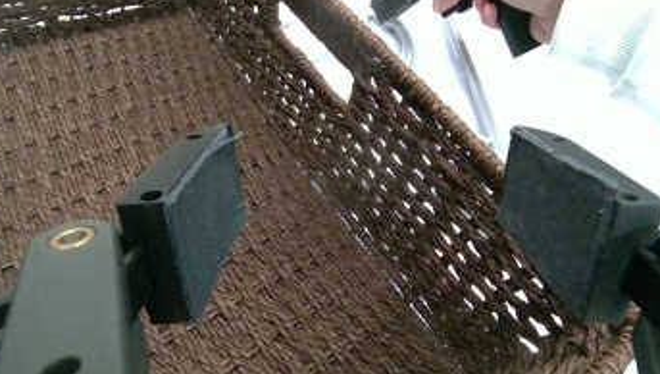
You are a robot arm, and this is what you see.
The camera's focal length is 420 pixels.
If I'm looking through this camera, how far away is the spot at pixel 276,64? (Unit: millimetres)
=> 273 millimetres.
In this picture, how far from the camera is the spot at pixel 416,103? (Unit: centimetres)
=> 17.7 centimetres.
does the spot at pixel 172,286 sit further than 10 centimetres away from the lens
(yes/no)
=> No.
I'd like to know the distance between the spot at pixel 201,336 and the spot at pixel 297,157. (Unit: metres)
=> 0.128 metres.
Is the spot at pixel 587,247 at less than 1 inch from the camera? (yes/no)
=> No.
